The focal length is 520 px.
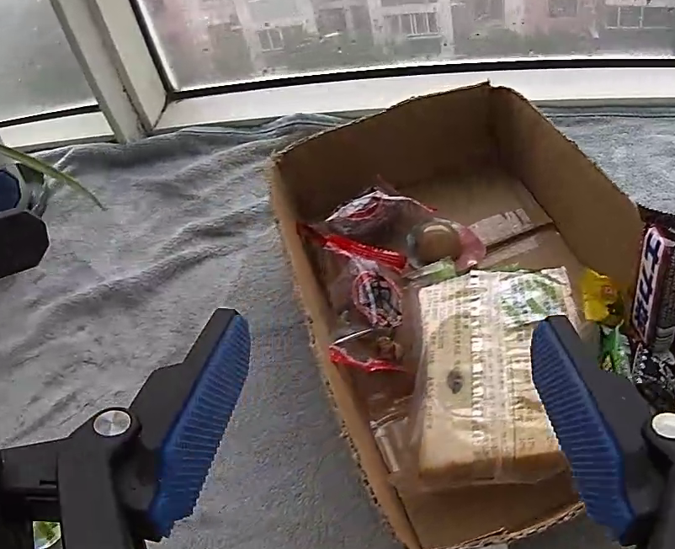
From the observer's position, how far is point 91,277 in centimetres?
37.9

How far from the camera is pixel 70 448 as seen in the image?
2.91 inches

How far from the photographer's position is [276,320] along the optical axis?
1.055ft

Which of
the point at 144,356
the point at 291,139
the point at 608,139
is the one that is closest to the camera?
the point at 144,356

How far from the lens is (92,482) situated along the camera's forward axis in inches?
2.67

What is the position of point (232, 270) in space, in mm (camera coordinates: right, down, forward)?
(-72, -2, 355)

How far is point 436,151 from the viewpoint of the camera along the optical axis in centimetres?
35.2

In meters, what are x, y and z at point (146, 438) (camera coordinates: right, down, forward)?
(-0.031, 0.028, 0.079)

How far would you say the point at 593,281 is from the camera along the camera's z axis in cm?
23.4

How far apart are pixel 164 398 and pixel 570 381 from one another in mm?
74

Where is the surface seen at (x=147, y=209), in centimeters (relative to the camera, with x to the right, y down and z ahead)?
(-16.0, -5.0, 41.6)

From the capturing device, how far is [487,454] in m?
0.20

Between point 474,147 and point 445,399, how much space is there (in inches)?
8.11

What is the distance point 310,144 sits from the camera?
32.5cm

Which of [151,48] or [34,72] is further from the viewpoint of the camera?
[34,72]

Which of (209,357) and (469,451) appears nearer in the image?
(209,357)

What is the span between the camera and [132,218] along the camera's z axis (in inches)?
16.21

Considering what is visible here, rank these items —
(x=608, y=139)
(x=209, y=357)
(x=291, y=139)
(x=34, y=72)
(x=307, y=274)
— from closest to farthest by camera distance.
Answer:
(x=209, y=357)
(x=307, y=274)
(x=608, y=139)
(x=291, y=139)
(x=34, y=72)

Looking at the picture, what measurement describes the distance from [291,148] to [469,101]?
12.5 cm

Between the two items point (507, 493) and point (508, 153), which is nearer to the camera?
point (507, 493)

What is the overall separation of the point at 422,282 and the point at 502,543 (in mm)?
151

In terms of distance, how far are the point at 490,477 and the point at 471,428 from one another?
0.078 feet

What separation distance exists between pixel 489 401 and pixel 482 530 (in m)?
0.07
